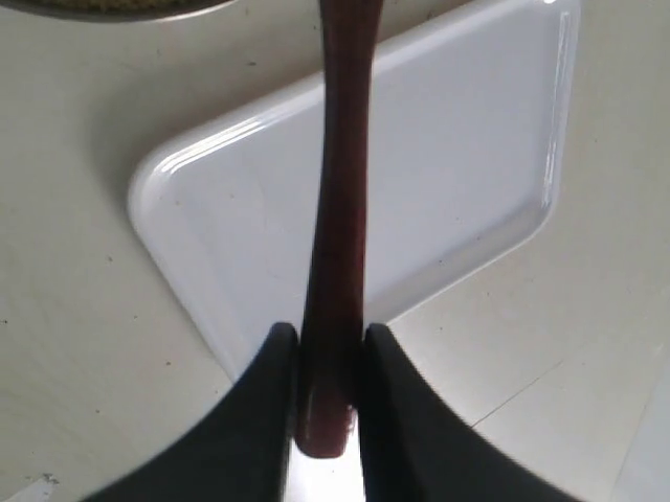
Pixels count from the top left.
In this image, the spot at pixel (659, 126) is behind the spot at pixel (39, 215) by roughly 20.1 cm.
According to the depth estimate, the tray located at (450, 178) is 32.7 cm from the camera.
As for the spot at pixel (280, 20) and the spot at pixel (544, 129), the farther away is the spot at pixel (544, 129).
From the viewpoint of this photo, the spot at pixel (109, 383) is 28.1 cm away.
